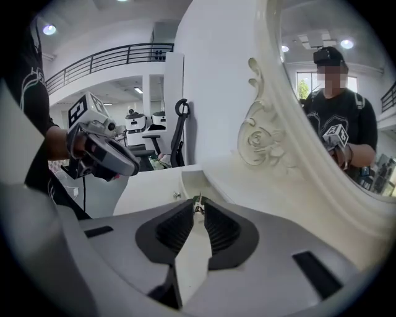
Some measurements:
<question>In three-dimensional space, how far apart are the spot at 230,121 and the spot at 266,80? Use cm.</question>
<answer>22.2cm</answer>
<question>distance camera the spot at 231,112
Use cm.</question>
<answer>36.4cm</answer>
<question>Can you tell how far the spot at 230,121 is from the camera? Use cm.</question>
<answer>37.4cm</answer>
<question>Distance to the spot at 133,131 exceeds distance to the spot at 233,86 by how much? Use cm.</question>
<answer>182.2cm</answer>
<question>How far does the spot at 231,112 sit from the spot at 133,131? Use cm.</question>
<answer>263.7cm</answer>
